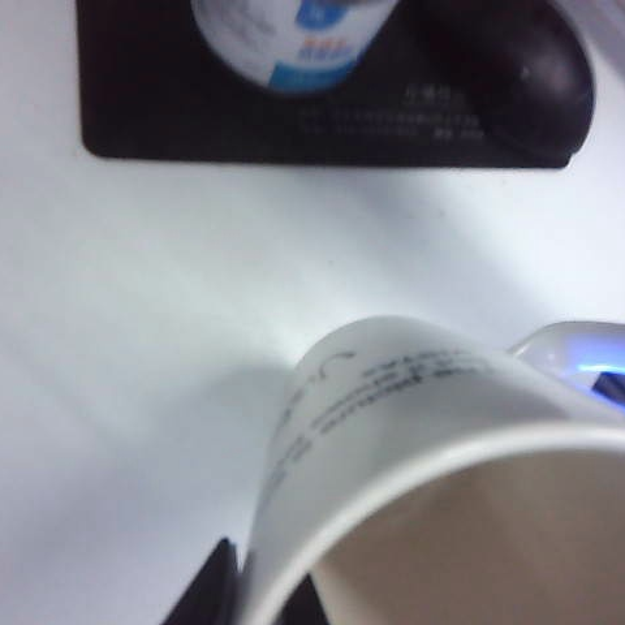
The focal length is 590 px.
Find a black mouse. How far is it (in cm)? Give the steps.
Location: (514, 52)
Endpoints: (453, 80), (593, 80)
Size in the image = 593 - 453 = 140 px
Physical size ≈ 6.8 cm
Distance from the camera = focal length * physical size / size in the image = 590 * 6.8 / 140 = 28.7 cm
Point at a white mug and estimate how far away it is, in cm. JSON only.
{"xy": [520, 520], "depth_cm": 16.6}
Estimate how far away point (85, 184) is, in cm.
23.8
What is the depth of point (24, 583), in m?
0.202
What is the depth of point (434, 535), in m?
0.175
